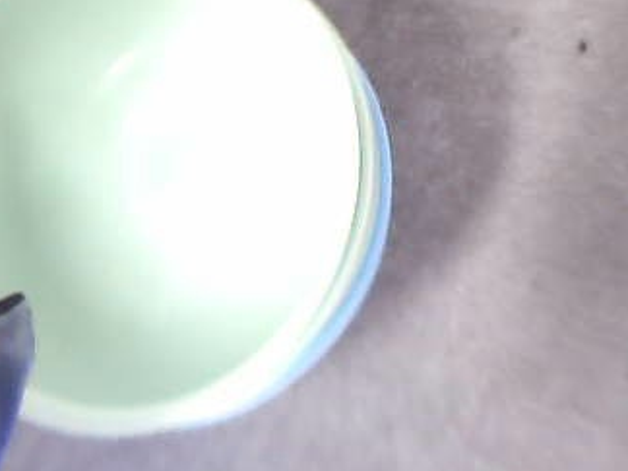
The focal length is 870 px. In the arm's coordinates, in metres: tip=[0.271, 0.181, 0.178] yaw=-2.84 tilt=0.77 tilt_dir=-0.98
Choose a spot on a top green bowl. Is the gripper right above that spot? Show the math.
Top green bowl: pixel (132, 140)
Going straight down, the gripper lands at: (459, 403)
Gap right in the picture: about -0.104 m
Gap up in the picture: about 0.084 m
Picture right, in the arm's axes = (cos(yaw), sin(yaw)) = (cos(-2.84), sin(-2.84)) = (-0.955, -0.297)
Picture up, in the arm's axes = (-sin(yaw), cos(yaw)) = (0.297, -0.955)
Move = gap right * picture right + gap up * picture up = -0.104 * (-0.955, -0.297) + 0.084 * (0.297, -0.955) = (0.124, -0.049) m
New position = tip + move = (0.271, 0.181) + (0.124, -0.049) = (0.395, 0.132) m
Length of the move = sqrt(0.124^2 + (-0.049)^2) = 0.133 m
Lined up (within 0.02 m)? 0.133 >= 0.02, so no
